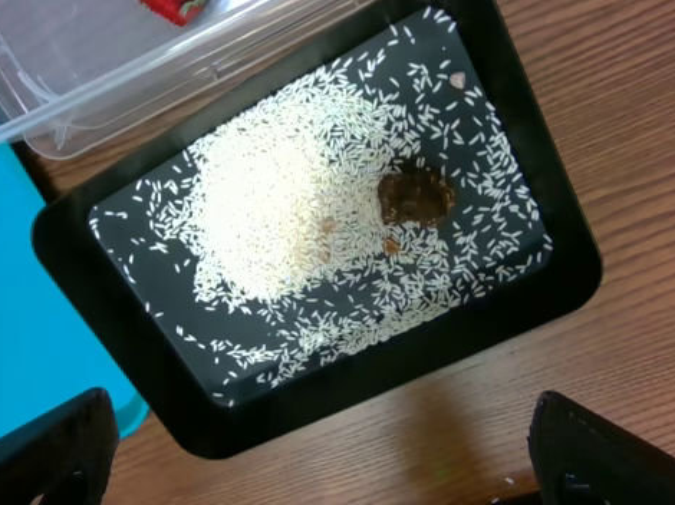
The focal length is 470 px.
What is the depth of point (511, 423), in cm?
32.0
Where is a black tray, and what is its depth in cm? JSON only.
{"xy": [217, 431], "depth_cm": 31.6}
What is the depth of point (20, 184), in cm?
28.9
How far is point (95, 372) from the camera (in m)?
0.327
